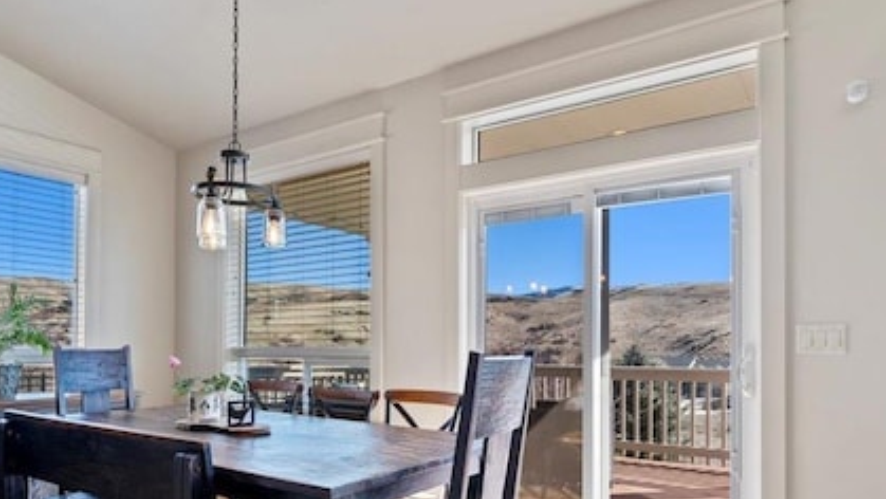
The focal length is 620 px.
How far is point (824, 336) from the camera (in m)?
2.48
